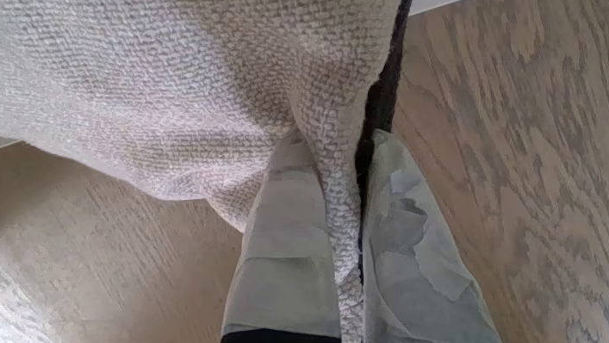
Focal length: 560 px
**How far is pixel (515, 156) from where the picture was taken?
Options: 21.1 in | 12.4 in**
12.4 in

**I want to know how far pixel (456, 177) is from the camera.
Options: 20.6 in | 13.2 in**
13.2 in

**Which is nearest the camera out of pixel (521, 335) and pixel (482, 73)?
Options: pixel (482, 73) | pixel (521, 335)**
pixel (482, 73)

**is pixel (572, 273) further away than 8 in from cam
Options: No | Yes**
Yes

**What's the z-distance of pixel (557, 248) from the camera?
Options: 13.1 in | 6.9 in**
13.1 in

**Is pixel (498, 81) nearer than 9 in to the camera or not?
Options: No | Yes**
No

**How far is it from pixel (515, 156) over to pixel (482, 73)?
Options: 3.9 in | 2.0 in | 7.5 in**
2.0 in

